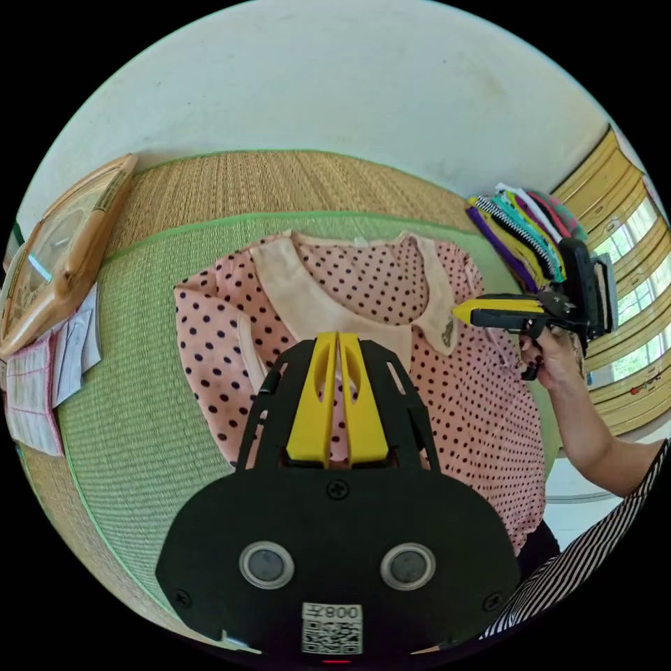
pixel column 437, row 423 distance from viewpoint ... 265 mm.
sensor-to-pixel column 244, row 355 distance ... 194 mm.
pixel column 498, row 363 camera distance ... 346 mm.
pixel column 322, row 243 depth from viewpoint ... 299 mm.
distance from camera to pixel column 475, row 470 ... 252 mm.
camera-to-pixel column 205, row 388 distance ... 173 mm.
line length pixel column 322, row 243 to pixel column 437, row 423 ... 339 mm.
